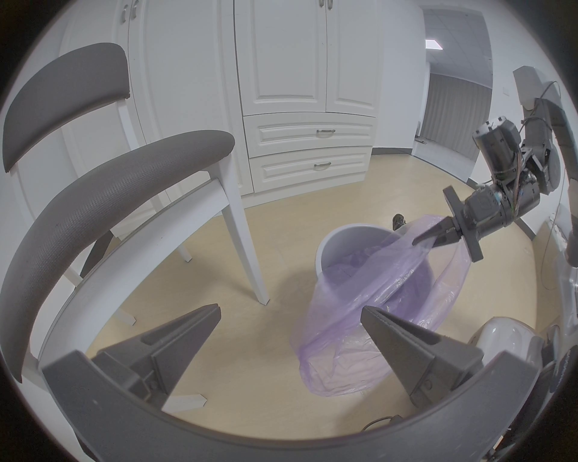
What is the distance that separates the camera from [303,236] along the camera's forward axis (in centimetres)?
64.9

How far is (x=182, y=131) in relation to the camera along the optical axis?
1.525 feet

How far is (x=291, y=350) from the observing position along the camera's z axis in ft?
1.115

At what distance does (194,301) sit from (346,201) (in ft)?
2.791

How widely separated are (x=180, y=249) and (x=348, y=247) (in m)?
0.575

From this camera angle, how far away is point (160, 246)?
0.125 metres

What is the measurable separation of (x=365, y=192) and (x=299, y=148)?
0.516 m

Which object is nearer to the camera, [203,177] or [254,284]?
[254,284]

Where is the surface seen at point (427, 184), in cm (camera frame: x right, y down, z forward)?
(123.8, -42.5, 107.5)

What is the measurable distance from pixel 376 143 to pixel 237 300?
2029mm

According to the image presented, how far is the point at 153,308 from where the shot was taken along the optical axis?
1.318ft

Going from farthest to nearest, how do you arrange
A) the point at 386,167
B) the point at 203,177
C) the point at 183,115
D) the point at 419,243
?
the point at 386,167 > the point at 203,177 > the point at 183,115 > the point at 419,243

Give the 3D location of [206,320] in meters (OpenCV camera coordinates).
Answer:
(-0.047, 0.050, 0.075)

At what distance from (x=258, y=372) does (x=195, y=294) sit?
319 millimetres

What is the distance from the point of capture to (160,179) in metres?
0.095

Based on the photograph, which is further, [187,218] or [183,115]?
[183,115]

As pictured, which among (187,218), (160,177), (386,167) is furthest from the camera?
(386,167)

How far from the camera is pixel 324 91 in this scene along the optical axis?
1.844 feet

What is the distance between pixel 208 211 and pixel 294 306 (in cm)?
37.1

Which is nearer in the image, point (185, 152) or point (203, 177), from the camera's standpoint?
point (185, 152)

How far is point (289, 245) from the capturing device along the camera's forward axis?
616 mm

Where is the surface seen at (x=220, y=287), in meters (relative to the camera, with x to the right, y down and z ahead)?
(-0.227, 0.185, 0.480)

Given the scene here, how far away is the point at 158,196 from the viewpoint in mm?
562
